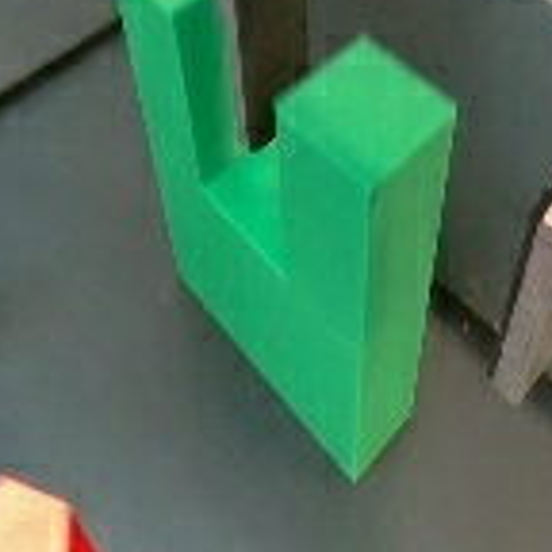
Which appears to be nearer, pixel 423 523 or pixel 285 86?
pixel 285 86

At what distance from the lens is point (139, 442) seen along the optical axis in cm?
21.5

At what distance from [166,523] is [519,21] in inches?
7.25

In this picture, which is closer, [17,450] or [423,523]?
[423,523]

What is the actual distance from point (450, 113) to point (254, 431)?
0.114m

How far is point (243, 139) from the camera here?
0.553 feet

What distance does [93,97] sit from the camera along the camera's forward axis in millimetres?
315

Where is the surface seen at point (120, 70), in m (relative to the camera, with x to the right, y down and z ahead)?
(-0.078, -0.078, 0.325)

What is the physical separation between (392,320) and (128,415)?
0.107 meters

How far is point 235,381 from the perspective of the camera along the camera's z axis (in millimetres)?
225

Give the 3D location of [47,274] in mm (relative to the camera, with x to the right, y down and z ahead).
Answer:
(-92, 0, 258)

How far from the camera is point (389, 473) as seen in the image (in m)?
0.201

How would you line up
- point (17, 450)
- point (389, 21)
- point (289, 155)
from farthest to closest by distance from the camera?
point (389, 21) → point (17, 450) → point (289, 155)

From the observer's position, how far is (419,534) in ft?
0.622

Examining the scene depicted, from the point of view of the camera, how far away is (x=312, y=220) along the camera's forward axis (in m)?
0.149

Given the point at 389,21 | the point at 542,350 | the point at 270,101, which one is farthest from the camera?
the point at 389,21

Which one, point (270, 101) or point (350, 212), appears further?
point (270, 101)

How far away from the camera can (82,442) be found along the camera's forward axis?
0.710 ft

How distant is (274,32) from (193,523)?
11.8 cm

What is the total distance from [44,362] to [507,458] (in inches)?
6.83

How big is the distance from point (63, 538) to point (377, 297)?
0.086 m

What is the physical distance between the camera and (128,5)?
0.180m

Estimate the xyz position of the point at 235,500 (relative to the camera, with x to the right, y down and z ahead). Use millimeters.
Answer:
(-13, 57, 201)
